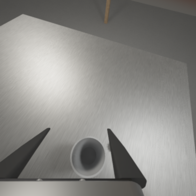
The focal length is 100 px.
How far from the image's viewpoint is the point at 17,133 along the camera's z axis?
310 millimetres

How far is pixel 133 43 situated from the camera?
2107 mm

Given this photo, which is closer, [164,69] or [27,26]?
[164,69]

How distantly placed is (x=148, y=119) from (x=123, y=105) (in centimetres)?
10.1

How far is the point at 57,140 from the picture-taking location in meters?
0.31

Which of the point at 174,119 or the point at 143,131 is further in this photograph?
the point at 174,119

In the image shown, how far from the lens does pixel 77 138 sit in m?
0.32

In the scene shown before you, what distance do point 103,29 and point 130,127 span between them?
8.410 feet

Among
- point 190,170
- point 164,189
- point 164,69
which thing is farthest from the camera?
point 164,69

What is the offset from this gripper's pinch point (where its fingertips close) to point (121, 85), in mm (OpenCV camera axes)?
(134, -104, 268)

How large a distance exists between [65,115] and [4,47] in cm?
48.3

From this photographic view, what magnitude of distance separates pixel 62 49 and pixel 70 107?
33.4 centimetres

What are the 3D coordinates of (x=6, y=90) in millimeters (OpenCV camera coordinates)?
(-344, -30, 381)

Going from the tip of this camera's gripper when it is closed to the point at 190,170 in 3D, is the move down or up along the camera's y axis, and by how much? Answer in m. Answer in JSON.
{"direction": "down", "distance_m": 0.161}

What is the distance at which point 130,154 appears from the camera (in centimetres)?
30.6

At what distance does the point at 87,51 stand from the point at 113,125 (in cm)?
39.2

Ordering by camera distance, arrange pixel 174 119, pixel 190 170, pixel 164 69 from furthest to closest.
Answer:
pixel 164 69 > pixel 174 119 > pixel 190 170

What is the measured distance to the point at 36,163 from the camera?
0.910 ft

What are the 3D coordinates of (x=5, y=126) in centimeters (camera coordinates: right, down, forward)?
(-29.2, 8.8, 31.8)

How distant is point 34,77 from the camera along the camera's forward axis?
419 mm

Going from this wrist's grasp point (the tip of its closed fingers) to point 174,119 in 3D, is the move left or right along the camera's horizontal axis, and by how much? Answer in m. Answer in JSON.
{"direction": "right", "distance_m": 0.315}

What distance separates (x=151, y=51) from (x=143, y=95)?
6.713 ft

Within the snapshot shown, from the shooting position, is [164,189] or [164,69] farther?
[164,69]

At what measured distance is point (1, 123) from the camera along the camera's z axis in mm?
320

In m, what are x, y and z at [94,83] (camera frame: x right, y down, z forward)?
(-0.017, -0.061, 0.428)

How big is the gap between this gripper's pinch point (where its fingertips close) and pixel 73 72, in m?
0.34

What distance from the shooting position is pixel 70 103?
0.37m
